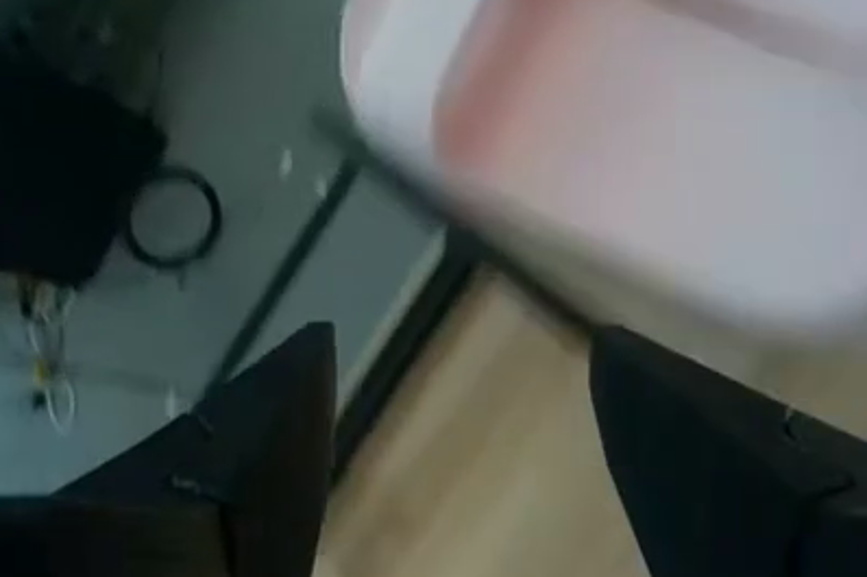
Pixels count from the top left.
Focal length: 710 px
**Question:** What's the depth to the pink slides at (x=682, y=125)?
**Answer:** 21.3 cm.

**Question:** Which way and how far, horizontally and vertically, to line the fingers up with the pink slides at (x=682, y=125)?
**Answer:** Right by 7.5 cm / up by 1.5 cm.

